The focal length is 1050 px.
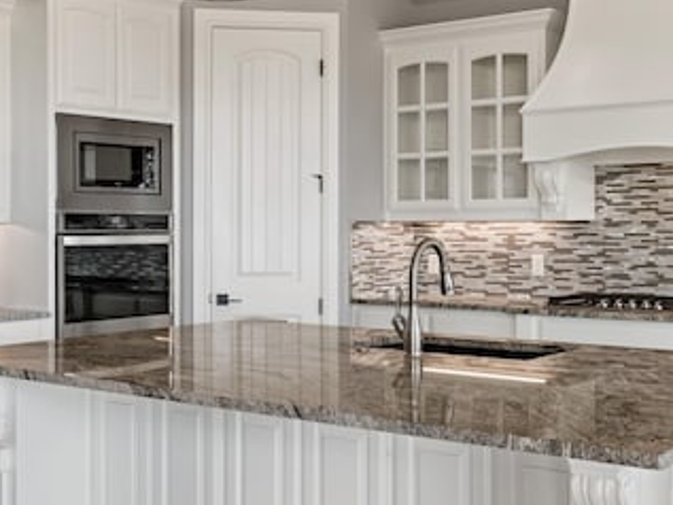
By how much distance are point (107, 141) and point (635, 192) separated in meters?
2.69

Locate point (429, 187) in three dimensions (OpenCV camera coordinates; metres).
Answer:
(0.52, -0.36, 5.85)

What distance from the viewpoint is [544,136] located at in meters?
5.21

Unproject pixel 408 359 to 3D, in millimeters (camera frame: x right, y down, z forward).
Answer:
(206, 305, 2999)

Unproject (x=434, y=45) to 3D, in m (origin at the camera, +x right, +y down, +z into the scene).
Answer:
(0.54, -1.14, 5.78)

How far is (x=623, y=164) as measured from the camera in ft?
17.8

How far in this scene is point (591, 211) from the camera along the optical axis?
5.51m

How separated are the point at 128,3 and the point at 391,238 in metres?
2.00

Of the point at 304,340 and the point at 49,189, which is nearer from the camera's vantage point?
the point at 304,340

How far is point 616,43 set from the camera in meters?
4.93

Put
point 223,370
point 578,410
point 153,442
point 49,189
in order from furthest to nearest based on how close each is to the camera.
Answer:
point 49,189
point 153,442
point 223,370
point 578,410

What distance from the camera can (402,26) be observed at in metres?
6.13

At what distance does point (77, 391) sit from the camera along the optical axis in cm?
347

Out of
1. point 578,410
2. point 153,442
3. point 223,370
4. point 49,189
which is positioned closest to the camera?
point 578,410

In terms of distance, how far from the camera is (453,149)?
5.72 m

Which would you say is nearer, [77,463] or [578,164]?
[77,463]

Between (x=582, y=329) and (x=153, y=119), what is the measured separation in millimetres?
2389

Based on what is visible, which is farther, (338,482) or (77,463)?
(77,463)

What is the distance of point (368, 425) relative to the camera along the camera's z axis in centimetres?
218

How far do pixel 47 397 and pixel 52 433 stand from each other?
0.12m

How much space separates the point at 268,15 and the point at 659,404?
383 centimetres

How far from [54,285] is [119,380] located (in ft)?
8.02

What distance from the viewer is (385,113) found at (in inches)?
236
